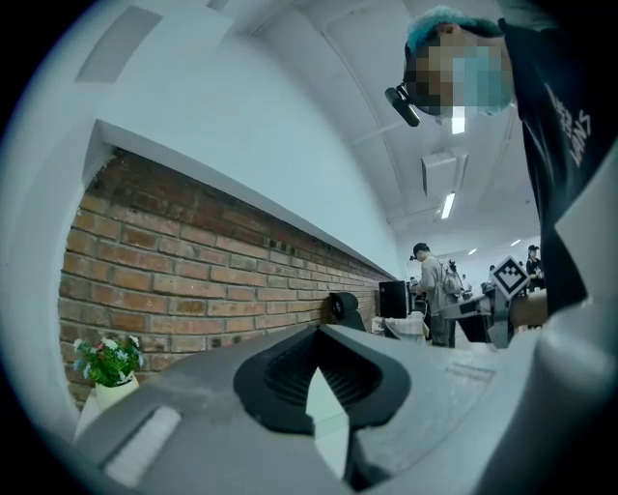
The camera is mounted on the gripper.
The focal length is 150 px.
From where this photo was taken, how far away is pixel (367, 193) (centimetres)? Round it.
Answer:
191
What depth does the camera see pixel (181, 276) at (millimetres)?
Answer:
351
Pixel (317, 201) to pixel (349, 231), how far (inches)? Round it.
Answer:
16
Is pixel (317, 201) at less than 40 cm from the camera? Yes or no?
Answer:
No
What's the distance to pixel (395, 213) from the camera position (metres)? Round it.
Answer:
3.42
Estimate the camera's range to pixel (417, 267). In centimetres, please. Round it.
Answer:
403
